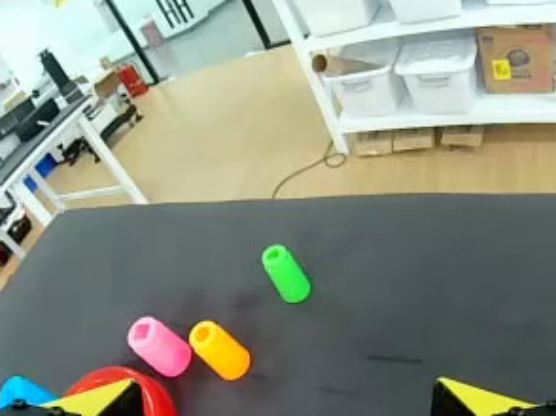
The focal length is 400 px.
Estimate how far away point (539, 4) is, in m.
0.954
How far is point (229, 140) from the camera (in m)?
2.268
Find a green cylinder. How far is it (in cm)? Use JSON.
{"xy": [288, 277], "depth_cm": 34.5}
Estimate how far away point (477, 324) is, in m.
0.280
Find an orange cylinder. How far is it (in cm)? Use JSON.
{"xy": [212, 343], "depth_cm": 30.4}
